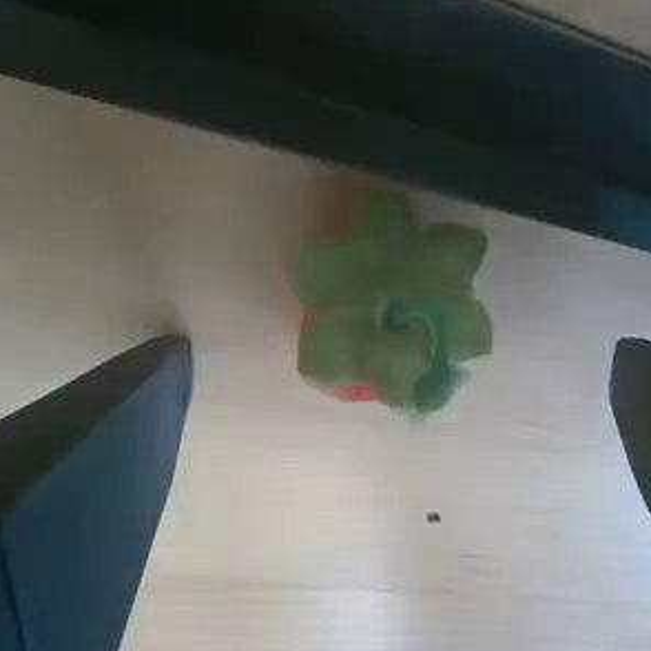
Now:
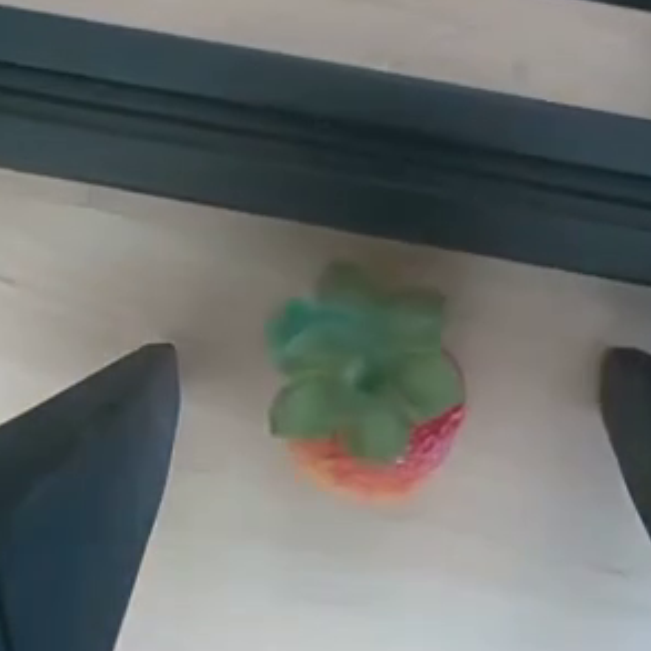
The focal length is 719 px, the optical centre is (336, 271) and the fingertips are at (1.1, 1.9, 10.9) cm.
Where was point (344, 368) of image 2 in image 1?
[375, 306]
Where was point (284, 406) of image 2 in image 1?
[314, 342]
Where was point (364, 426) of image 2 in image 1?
[394, 369]
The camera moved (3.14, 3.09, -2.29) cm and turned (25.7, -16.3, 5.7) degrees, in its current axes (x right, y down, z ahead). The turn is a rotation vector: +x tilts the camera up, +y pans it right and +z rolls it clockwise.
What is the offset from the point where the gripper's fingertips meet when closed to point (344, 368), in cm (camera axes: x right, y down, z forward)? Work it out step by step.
Same point in image 1: (375, 306)
Lens distortion: small
With the camera's turn undone = (375, 306) rotated by (-25.7, 16.3, -5.7) degrees = (637, 661)
Parallax in x = 637 − 344 = 293 px
Pixels from centre = 637 − 336 = 301 px
Depth = (focal length × move right − pixels from centre × move ahead) ÷ parallax = (719 × 3.14 − 301 × (-2.29)) ÷ 293 = (2257.66 − (-689.29)) ÷ 293 = 2946.95 ÷ 293 = 10.1 cm
Right of the camera = (x − centre x) × depth ÷ focal length = (344 − 336) × 10.1 ÷ 719 = 0.1 cm
Down from the camera = (y − centre y) × depth ÷ focal length = (368 − 271) × 10.1 ÷ 719 = 1.4 cm
Offset = (right, down, depth) − fingertips = (0.1, 1.4, 10.1) − (1.1, 1.9, 10.9) = (-1.0, -0.5, -0.8) cm
Between the fingers? yes
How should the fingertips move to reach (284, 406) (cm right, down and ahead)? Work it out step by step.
Same point in image 1: (314, 342)
Lens distortion: small
With the camera's turn undone = (314, 342) rotated by (-25.7, 16.3, -5.7) degrees = (568, 712)
Parallax in y = 712 − 406 = 306 px
Pixels from centre = 712 − 271 = 441 px
Depth = (focal length × move down − pixels from centre × move ahead) ÷ parallax = (719 × 3.09 − 441 × (-2.29)) ÷ 306 = (2221.71 − (-1009.89)) ÷ 306 = 3231.6 ÷ 306 = 10.6 cm
Right of the camera = (x − centre x) × depth ÷ focal length = (284 − 336) × 10.6 ÷ 719 = -0.8 cm
Down from the camera = (y − centre y) × depth ÷ focal length = (406 − 271) × 10.6 ÷ 719 = 2.0 cm
Offset = (right, down, depth) − fingertips = (-0.8, 2.0, 10.6) − (1.1, 1.9, 10.9) = (-1.9, 0.1, -0.3) cm
Between the fingers? yes
